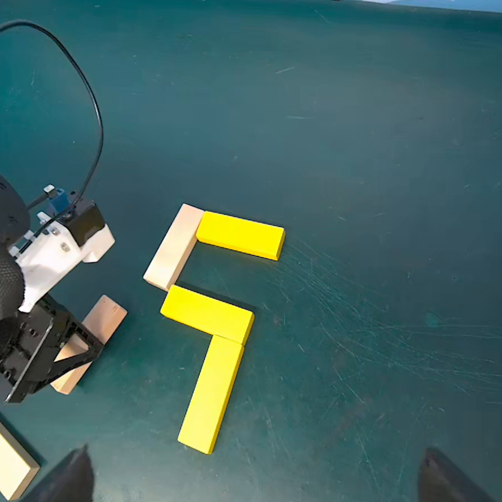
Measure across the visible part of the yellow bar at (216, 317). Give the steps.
Physical size ≈ 9.1 cm
Opposite edges: (165, 300), (249, 329)
Size in the image = √((249 − 165)² + (329 − 300)²) = 89 px
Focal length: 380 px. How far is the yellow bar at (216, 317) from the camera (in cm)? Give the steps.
Depth = focal length × physical size / size in the image = 380 × 9.1 / 89 = 38.9 cm
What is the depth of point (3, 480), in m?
0.35
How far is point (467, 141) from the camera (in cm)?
41.2
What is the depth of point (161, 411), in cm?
35.9
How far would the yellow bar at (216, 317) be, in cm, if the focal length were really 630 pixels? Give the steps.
Depth = focal length × physical size / size in the image = 630 × 9.1 / 89 = 64.4 cm
